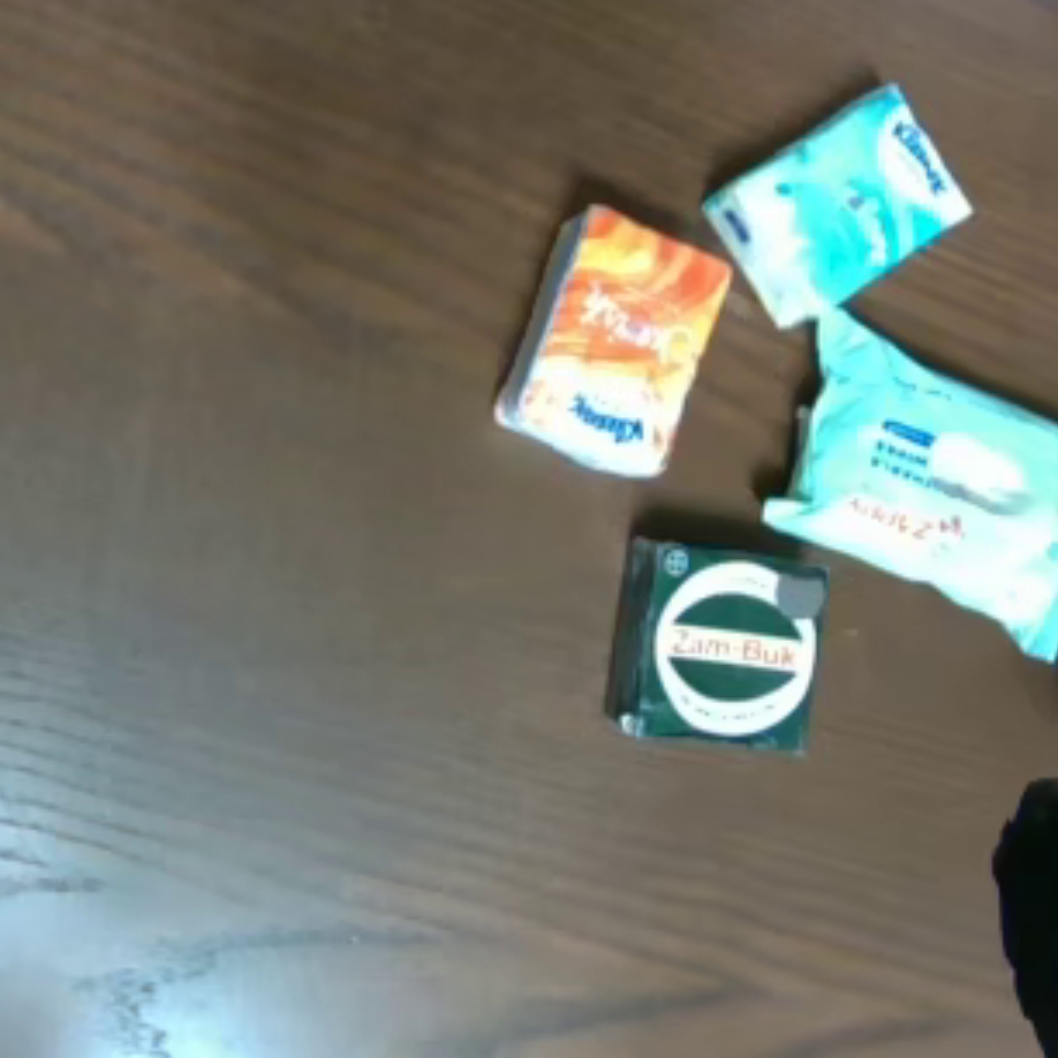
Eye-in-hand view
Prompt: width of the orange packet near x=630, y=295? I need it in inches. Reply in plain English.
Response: The breadth of the orange packet near x=630, y=295 is about 2.2 inches.

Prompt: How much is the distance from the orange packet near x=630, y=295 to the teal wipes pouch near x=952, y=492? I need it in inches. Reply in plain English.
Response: The direct distance between the orange packet near x=630, y=295 and the teal wipes pouch near x=952, y=492 works out to 5.0 inches.

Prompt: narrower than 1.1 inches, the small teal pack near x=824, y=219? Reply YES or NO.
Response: NO

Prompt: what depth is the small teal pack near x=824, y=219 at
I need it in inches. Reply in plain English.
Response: From the viewpoint of this photo, the small teal pack near x=824, y=219 is 14.4 inches away.

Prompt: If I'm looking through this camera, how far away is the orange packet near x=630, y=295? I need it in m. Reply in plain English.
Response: Seen from the camera, the orange packet near x=630, y=295 lies at a depth of 0.351 metres.

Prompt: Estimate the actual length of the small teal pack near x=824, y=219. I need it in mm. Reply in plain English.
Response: The true length of the small teal pack near x=824, y=219, not its pixel size, is 76 millimetres.

